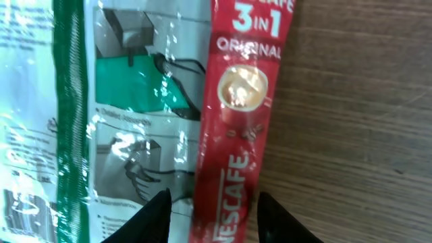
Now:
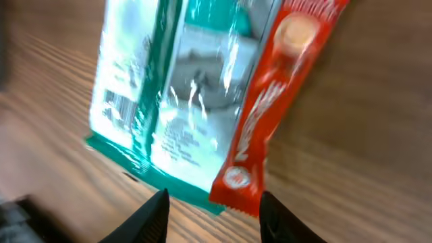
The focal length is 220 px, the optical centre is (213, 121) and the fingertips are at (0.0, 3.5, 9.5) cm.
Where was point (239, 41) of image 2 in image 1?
[175, 121]
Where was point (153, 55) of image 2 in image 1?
[63, 142]
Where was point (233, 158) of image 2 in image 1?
out of view
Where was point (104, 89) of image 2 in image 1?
[2, 190]
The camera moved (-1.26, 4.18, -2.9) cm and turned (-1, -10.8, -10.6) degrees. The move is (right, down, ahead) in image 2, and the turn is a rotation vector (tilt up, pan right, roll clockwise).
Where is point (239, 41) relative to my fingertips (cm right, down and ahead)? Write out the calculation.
Match in image 1: (175, 121)
Lens distortion: small
Corrected for the turn = (175, 121) rotated by (1, 10.8, 10.6) degrees = (218, 114)
Shift in y = 114 - 41 = 73 px
Pixels from centre = 114 - 121 = -7 px
Depth = (focal length * move down - pixels from centre * move ahead) / shift = (220 * 4.18 - (-7) * (-2.9)) / 73 = (919.6 - 20.3) / 73 = 899.3 / 73 = 12.3 cm
Right of the camera = (x - centre x) * depth / focal length = (239 - 213) * 12.3 / 220 = 1.5 cm
Down from the camera = (y - centre y) * depth / focal length = (41 - 121) * 12.3 / 220 = -4.5 cm
Offset = (right, down, depth) - fingertips = (1.5, -4.5, 12.3) - (0.0, 3.5, 9.5) = (1.5, -8.0, 2.8) cm
Would the fingertips close on that exact spot? no
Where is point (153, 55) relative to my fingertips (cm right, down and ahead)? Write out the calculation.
Match in image 1: (63, 142)
Lens distortion: small
Corrected for the turn = (63, 142) rotated by (1, 10.8, 10.6) degrees = (116, 115)
Shift in y = 115 - 55 = 60 px
Pixels from centre = 115 - 121 = -6 px
Depth = (focal length * move down - pixels from centre * move ahead) / shift = (220 * 4.18 - (-6) * (-2.9)) / 60 = (919.6 - 17.4) / 60 = 902.2 / 60 = 15.0 cm
Right of the camera = (x - centre x) * depth / focal length = (153 - 213) * 15.0 / 220 = -4.1 cm
Down from the camera = (y - centre y) * depth / focal length = (55 - 121) * 15.0 / 220 = -4.5 cm
Offset = (right, down, depth) - fingertips = (-4.1, -4.5, 15.0) - (0.0, 3.5, 9.5) = (-4.1, -8.0, 5.5) cm
Would the fingertips close on that exact spot? no
